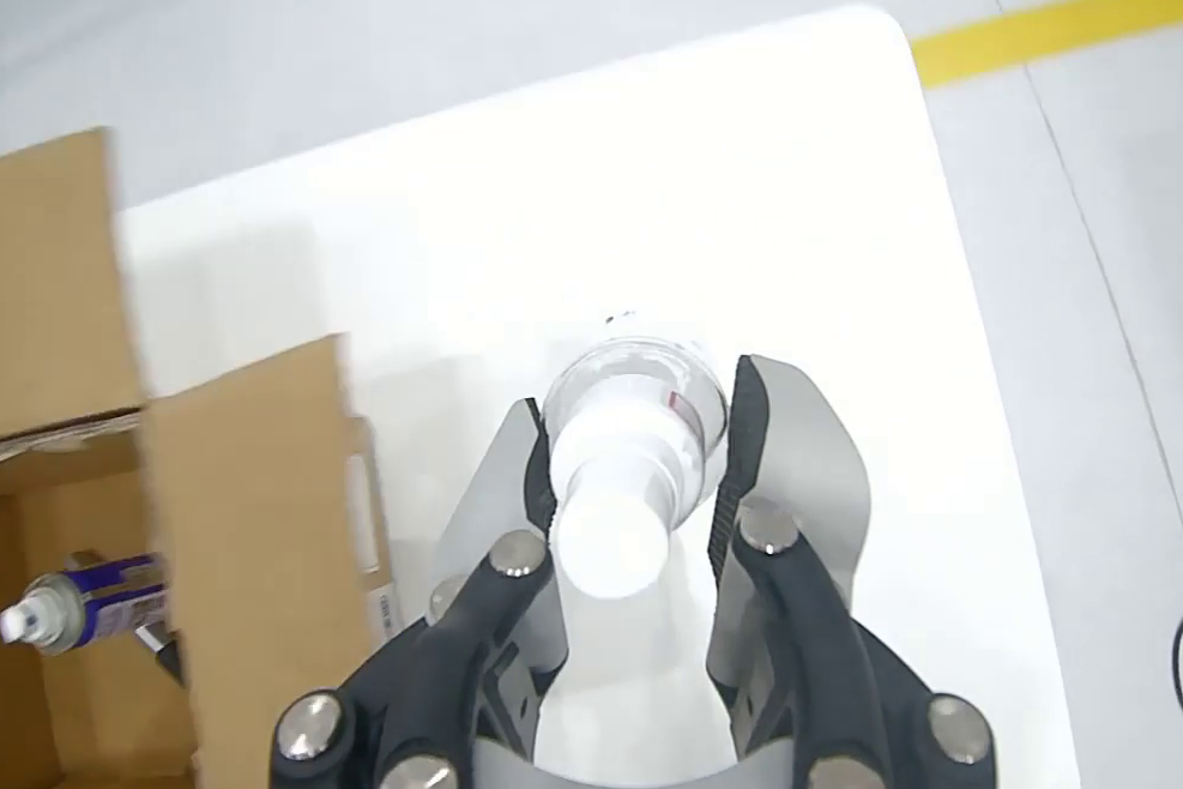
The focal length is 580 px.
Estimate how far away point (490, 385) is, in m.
0.378
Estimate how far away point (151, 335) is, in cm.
40.1
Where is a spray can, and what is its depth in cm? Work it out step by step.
Position in the image: (78, 609)
Opposite edges: (72, 569), (91, 643)
Size in the image = sqrt((91 - 72)^2 + (643 - 569)^2) = 76 px
Real size ≈ 4.2 cm
Distance from the camera = focal length * real size / size in the image = 580 * 4.2 / 76 = 32.1 cm
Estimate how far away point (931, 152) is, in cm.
36.6
